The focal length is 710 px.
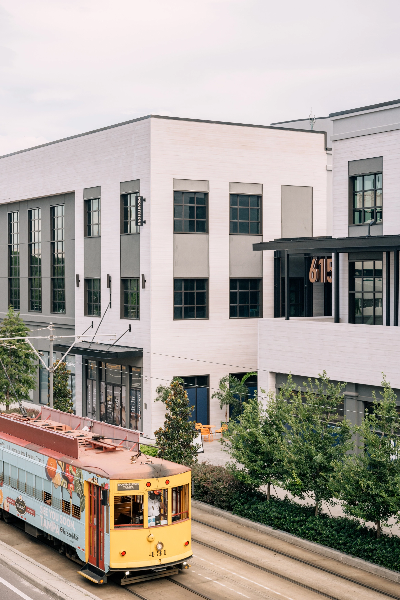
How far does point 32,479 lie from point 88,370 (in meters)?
23.5

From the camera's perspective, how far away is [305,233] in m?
42.3

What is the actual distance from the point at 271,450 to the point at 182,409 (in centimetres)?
765

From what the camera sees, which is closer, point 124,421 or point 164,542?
point 164,542

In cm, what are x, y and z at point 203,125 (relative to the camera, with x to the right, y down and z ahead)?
(17, -955, 3869)

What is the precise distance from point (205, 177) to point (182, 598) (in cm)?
2644

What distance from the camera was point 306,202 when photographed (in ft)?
138

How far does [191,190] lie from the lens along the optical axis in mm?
38594

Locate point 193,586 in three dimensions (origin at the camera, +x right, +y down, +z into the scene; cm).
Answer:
(-16, 698, 1722)

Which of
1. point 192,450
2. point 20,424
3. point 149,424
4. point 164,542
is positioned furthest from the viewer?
point 149,424

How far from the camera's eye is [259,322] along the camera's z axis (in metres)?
32.9

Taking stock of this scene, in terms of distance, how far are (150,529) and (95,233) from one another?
28657 mm

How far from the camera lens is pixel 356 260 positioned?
31.5 meters

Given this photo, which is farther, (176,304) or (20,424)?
(176,304)

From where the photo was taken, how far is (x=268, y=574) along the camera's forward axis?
18156 mm

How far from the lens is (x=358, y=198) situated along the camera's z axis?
104 ft

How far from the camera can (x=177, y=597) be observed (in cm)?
1645

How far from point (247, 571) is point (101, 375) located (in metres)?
25.2

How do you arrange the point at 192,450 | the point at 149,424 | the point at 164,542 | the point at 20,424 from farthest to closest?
the point at 149,424, the point at 192,450, the point at 20,424, the point at 164,542

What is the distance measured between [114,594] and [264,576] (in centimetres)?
393

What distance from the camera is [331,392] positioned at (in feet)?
71.1

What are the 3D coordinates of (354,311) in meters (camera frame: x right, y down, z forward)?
(6.97, 0.52, 31.86)

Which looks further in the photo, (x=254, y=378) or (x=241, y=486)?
(x=254, y=378)
